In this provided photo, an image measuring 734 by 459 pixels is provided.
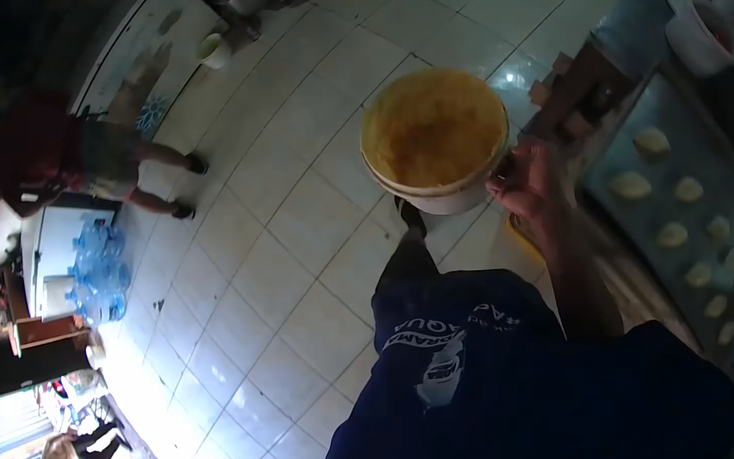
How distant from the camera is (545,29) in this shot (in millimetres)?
1340

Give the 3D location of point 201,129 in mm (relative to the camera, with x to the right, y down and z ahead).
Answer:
(-1136, -672, 1828)

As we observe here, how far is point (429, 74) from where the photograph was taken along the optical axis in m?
0.482

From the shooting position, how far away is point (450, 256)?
1446 mm

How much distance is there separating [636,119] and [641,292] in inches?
16.11

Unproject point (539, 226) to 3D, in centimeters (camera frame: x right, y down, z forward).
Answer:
(21.4, -0.6, 34.9)

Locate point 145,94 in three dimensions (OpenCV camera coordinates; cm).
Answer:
(-170.9, -101.8, 176.3)

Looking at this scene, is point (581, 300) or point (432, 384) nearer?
point (432, 384)

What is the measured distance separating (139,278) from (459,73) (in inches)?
102.72

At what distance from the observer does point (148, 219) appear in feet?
6.325

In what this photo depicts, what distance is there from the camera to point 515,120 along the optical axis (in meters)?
1.424

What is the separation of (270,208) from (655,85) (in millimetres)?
1740

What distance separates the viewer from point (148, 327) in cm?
201.5

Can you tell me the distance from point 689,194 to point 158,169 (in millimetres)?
2648

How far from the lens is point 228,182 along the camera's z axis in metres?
1.740

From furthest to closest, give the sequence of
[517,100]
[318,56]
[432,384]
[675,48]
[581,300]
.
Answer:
[318,56]
[517,100]
[675,48]
[581,300]
[432,384]

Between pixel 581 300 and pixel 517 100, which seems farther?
pixel 517 100

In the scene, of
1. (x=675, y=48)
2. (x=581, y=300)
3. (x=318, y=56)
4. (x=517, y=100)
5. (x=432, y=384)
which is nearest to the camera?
(x=432, y=384)

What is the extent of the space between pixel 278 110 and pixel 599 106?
5.353 feet

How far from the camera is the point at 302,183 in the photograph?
5.312 feet

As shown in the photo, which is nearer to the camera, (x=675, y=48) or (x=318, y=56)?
(x=675, y=48)

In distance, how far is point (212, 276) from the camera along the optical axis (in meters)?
1.792

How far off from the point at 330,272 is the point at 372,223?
32.5cm
